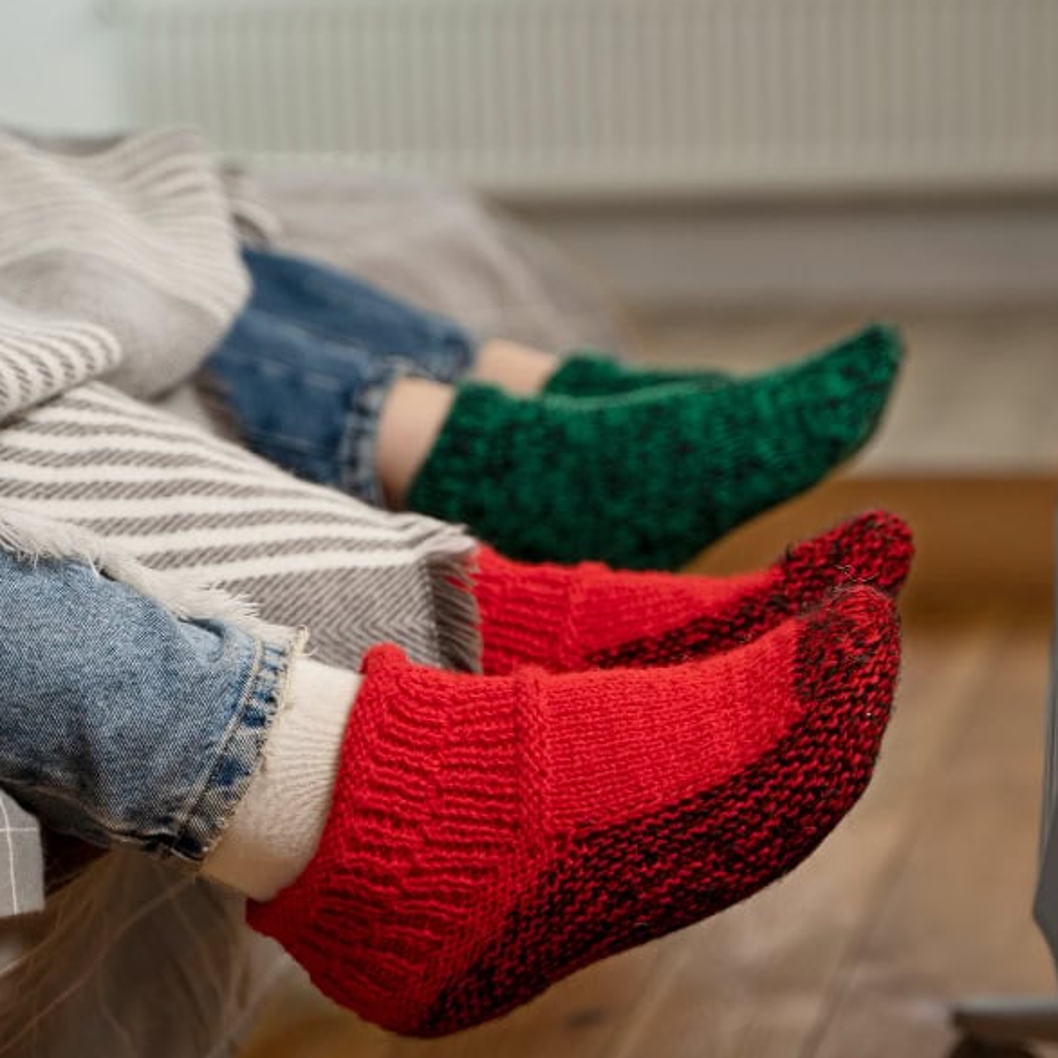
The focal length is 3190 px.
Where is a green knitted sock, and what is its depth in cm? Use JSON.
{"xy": [649, 459], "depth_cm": 148.8}
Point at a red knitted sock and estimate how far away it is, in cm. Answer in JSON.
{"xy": [573, 811], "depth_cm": 119.1}
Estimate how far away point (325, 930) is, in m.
1.22
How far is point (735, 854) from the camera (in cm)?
119.8
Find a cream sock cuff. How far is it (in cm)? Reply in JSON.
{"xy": [287, 786], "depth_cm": 118.3}
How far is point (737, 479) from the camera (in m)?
1.49
